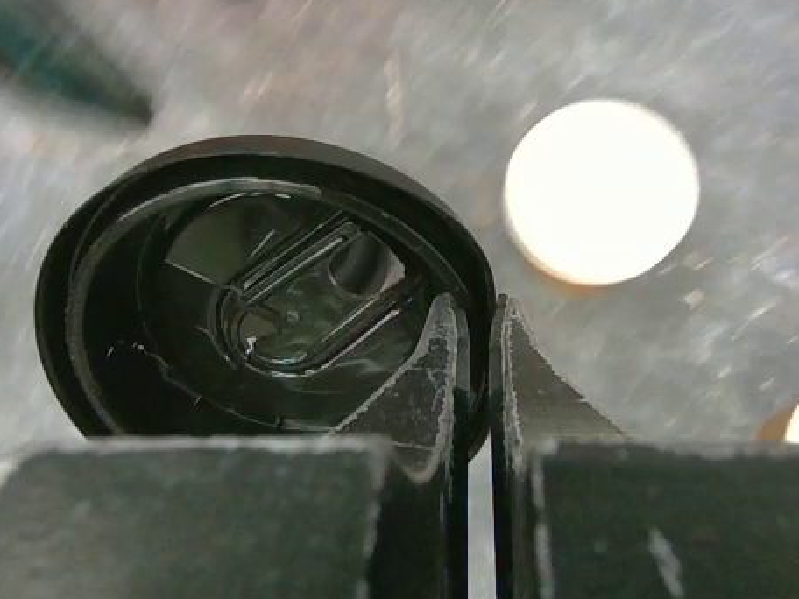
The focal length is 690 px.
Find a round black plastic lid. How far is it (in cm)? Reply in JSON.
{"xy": [244, 286], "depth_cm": 14.8}
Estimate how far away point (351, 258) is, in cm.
15.1
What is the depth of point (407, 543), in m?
0.043
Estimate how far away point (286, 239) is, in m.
0.145
